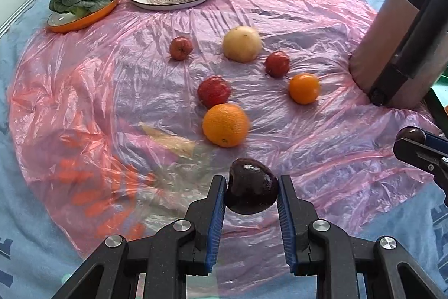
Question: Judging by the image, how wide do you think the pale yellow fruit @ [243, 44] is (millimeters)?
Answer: 53 mm.

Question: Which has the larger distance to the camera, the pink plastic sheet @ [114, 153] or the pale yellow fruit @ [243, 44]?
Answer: The pale yellow fruit.

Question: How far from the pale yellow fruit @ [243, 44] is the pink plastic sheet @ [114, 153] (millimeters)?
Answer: 201 mm.

